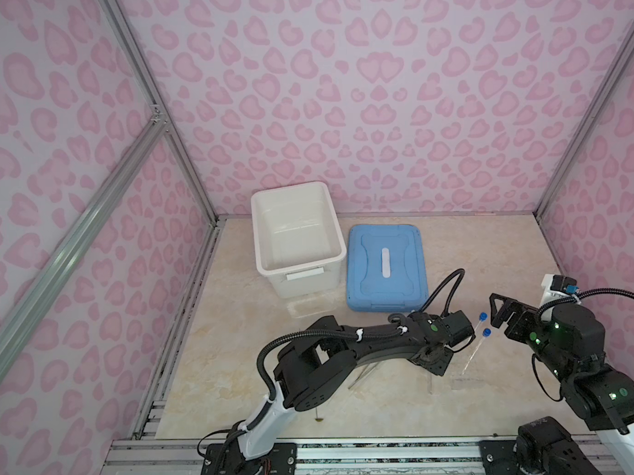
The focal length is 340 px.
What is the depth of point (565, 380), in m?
0.513
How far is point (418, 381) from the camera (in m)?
0.858
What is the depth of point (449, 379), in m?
0.867
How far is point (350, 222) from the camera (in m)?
1.222
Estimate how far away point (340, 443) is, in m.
0.782
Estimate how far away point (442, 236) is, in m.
1.175
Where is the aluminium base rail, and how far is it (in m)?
(446, 463), 0.760 m
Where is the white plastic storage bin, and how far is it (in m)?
(298, 242), 1.158 m
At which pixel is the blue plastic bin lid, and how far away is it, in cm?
(385, 263), 107.9 cm
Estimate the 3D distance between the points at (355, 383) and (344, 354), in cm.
40.2
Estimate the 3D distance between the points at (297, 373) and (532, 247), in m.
0.937
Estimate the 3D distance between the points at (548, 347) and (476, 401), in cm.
33.2
